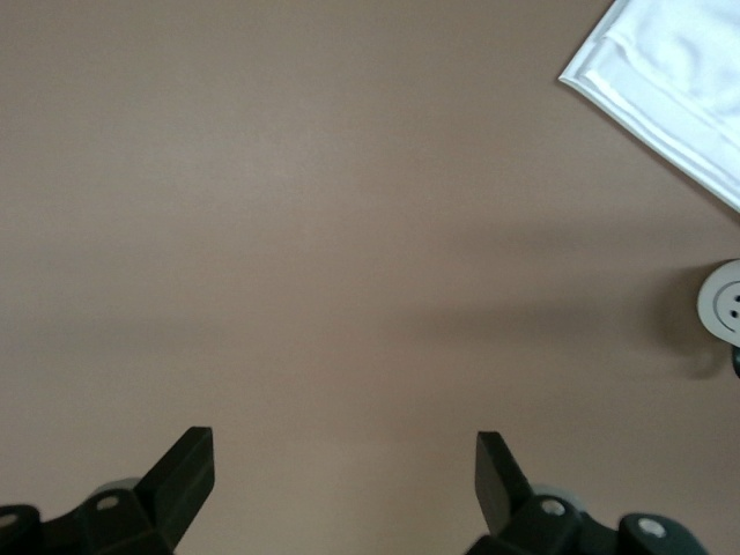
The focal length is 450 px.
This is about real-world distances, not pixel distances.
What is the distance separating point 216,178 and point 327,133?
0.14m

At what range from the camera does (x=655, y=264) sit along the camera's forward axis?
0.53 meters

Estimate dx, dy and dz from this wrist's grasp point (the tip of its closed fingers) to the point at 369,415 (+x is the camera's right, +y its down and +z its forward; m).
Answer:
(0.005, 0.109, 0.410)

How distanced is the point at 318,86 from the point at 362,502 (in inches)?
20.67

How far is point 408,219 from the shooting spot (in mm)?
533

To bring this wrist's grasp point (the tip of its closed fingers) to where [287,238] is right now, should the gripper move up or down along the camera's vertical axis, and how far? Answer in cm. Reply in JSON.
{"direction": "up", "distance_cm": 11.5}

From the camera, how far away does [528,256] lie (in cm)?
53.7

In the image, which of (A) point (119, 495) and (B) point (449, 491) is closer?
(A) point (119, 495)

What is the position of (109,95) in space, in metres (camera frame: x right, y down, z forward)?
(-0.309, -0.219, 0.518)

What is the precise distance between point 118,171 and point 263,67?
0.699 feet

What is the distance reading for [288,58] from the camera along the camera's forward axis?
0.51 meters

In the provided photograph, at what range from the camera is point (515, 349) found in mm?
557

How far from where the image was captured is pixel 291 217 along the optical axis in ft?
1.76

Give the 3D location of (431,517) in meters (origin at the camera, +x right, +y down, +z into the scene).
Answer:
(0.077, 0.312, 0.592)

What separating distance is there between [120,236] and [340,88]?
1.050ft

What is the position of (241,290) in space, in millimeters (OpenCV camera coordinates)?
(-163, 10, 552)

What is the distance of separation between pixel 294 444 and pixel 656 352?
0.47 m

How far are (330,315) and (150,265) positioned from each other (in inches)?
9.04

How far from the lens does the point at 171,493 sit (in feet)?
0.40

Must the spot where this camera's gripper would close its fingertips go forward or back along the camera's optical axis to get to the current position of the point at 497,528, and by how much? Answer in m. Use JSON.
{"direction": "back", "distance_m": 0.049}

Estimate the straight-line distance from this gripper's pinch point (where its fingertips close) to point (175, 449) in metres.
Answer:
0.06

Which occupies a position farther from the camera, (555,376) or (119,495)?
(555,376)

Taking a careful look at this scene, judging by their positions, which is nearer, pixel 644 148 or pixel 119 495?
pixel 119 495

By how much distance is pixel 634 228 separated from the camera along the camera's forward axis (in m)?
0.53

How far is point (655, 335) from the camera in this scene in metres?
0.55
